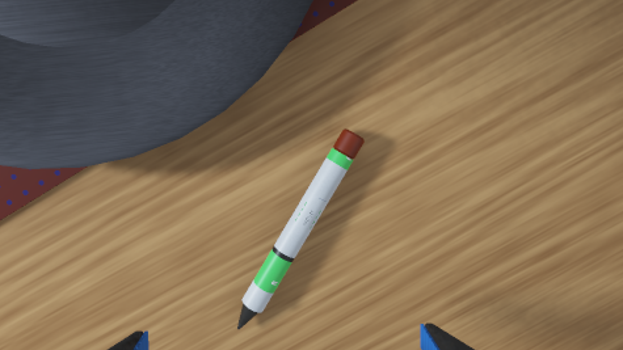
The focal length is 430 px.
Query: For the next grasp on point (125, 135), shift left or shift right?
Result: Left.
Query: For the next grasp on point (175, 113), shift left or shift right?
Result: Left.
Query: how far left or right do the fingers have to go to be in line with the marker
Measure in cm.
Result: Right by 0.7 centimetres.
